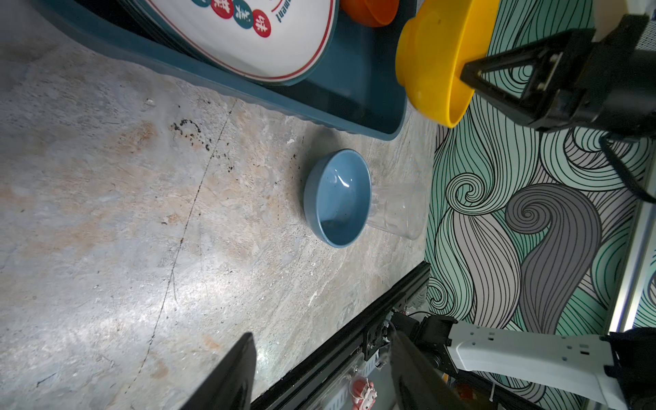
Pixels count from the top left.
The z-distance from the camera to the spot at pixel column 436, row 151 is 71.9 centimetres.
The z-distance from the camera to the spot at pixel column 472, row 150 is 66.0 centimetres.
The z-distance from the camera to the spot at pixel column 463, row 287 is 71.0 centimetres.
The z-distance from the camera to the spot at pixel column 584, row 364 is 28.5 centimetres.
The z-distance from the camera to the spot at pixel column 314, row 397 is 35.9 centimetres.
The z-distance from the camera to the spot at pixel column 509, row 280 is 63.6 centimetres.
